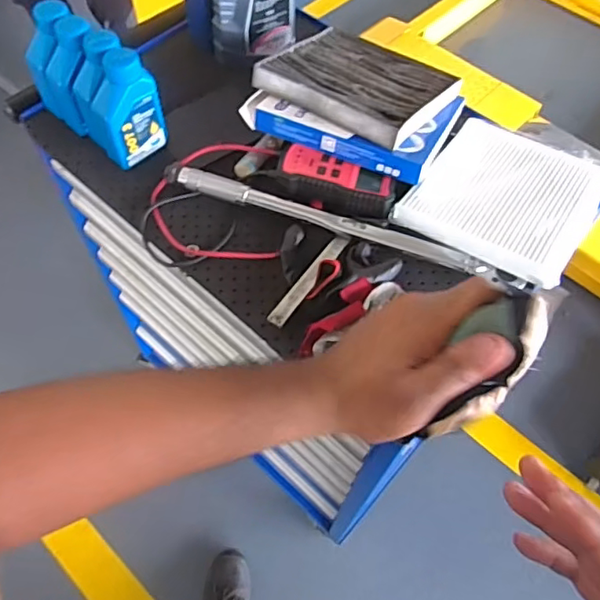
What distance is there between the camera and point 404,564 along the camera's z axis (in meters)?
1.434

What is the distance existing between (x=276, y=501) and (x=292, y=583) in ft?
0.683

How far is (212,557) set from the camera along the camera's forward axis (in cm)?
142.8

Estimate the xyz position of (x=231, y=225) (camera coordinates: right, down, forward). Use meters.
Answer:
(-0.086, -0.094, 0.696)

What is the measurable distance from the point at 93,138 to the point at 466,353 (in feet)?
2.125

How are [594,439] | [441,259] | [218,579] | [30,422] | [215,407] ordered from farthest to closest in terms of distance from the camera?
[594,439] > [218,579] > [441,259] > [215,407] > [30,422]

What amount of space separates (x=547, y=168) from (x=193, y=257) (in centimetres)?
45.7

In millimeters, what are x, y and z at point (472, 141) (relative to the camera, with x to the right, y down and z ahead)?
(231, -212, 740)

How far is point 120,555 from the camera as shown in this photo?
1401 mm

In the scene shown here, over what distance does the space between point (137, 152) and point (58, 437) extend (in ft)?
1.705

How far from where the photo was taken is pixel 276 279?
0.661 metres

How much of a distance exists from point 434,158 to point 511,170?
98 millimetres

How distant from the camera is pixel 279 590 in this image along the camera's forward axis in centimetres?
145.2

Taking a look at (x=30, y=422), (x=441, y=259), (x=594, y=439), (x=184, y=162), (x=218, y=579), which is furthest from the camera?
(x=594, y=439)

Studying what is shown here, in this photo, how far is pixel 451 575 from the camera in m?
1.391

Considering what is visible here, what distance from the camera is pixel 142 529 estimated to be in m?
1.413

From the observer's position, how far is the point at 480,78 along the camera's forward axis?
211.5 cm

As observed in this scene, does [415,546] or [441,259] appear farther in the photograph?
[415,546]

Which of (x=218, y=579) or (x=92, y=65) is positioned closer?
(x=92, y=65)

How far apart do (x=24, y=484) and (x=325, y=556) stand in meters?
1.330

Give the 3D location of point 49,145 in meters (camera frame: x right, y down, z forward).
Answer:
(-0.345, -0.212, 0.766)

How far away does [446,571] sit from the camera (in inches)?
54.99
